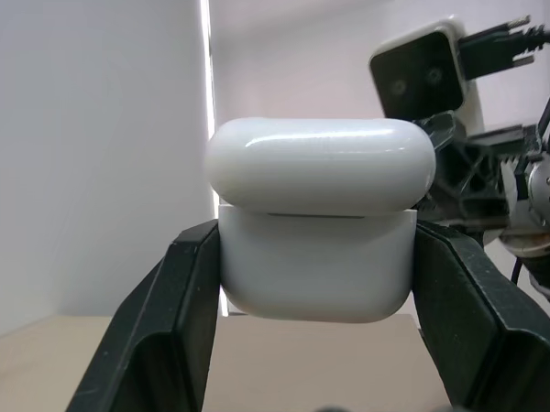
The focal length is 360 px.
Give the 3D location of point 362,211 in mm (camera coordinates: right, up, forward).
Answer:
(19, -1, 78)

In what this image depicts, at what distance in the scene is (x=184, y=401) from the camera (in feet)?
0.220

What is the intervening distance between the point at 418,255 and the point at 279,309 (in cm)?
3.7

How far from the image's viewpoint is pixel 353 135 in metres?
0.074

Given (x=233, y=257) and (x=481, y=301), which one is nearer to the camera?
(x=481, y=301)

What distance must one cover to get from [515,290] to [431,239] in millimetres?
22

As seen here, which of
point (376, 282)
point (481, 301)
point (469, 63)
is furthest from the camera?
point (469, 63)

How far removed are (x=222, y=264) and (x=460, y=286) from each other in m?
0.055

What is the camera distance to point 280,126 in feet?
0.255

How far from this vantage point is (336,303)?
8.7 centimetres

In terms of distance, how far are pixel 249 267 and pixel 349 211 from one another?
1.13 inches

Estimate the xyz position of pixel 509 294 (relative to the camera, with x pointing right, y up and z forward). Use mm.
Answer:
(41, -15, 62)

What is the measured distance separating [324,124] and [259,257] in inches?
1.38

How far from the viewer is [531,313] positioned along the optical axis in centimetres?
6.0

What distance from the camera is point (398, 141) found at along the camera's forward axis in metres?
0.073

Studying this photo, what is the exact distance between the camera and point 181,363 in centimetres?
6.3

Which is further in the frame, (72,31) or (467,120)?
(72,31)

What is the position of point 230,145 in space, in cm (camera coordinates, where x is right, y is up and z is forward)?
(-0.9, 1.3, 7.7)

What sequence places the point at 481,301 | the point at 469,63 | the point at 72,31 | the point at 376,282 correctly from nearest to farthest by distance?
the point at 481,301 < the point at 376,282 < the point at 469,63 < the point at 72,31

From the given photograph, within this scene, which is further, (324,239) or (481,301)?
(324,239)

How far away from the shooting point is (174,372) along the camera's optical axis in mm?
63

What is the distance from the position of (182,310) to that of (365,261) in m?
0.044

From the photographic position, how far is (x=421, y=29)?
0.570 ft
